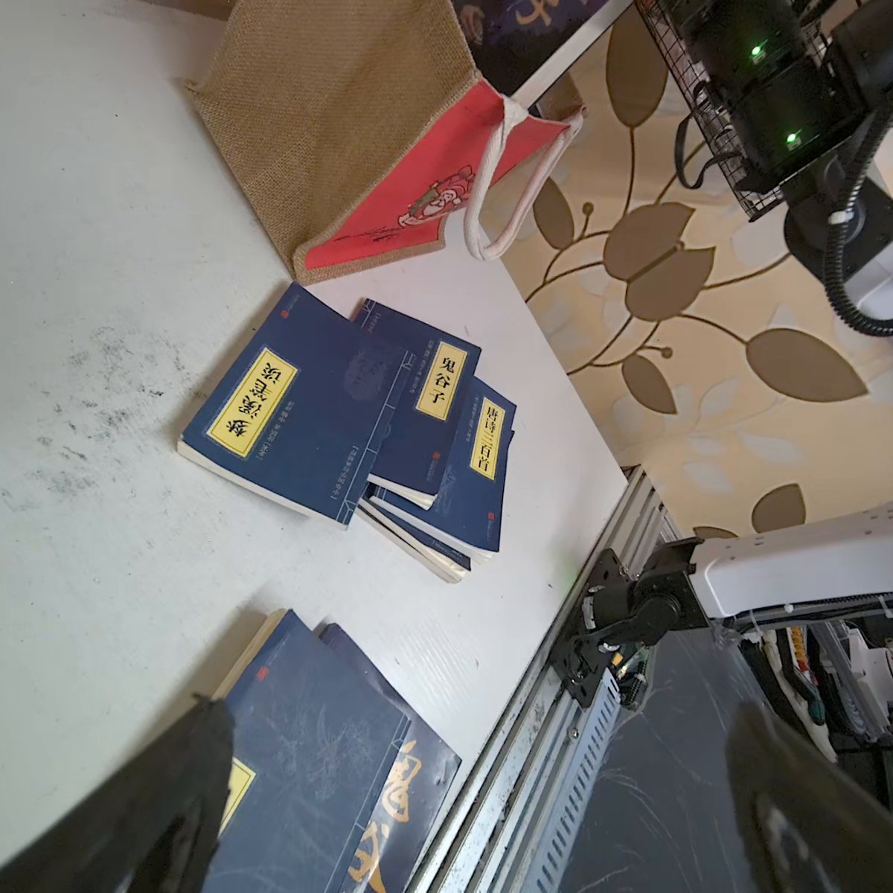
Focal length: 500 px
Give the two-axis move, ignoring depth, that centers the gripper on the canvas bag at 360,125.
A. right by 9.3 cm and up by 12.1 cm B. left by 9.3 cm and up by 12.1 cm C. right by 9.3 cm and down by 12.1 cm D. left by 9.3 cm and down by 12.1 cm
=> B
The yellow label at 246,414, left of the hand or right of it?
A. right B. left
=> B
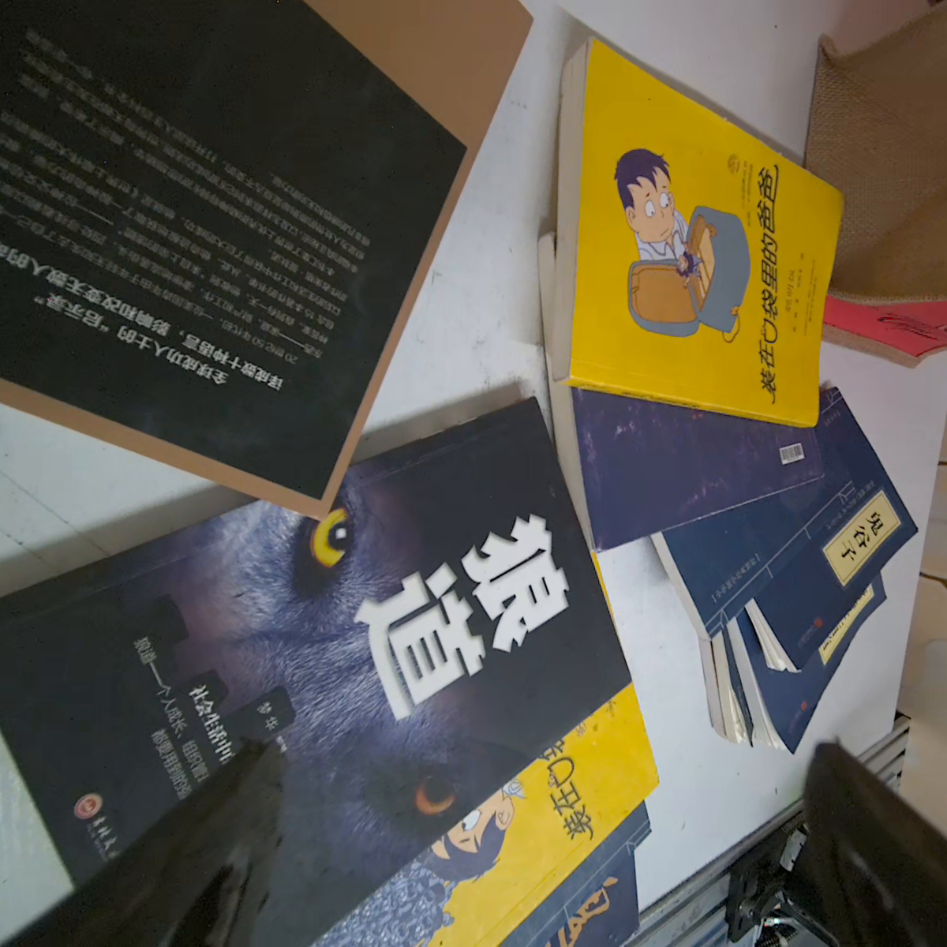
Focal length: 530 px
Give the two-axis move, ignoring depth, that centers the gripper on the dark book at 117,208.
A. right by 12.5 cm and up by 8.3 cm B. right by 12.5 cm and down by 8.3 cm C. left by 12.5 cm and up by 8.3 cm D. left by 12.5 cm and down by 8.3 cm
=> C
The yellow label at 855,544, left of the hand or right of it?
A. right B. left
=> A
